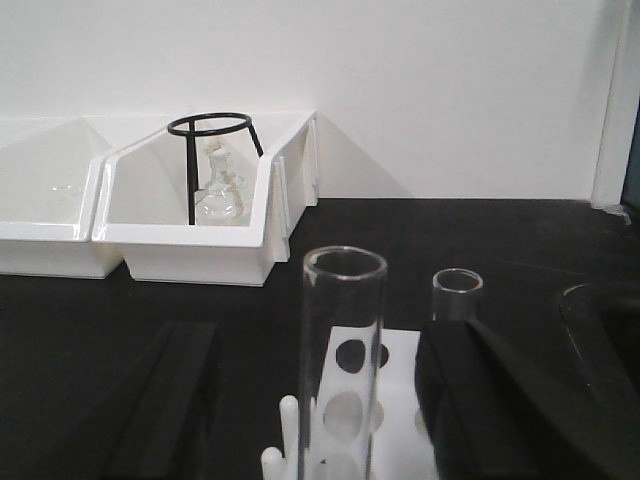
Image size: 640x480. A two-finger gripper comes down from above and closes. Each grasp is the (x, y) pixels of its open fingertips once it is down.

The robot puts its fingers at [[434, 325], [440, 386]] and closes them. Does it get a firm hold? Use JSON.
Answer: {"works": true}

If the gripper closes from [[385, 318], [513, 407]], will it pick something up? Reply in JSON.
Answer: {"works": true}

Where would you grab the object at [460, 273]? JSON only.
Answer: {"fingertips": [[396, 346], [513, 361]]}

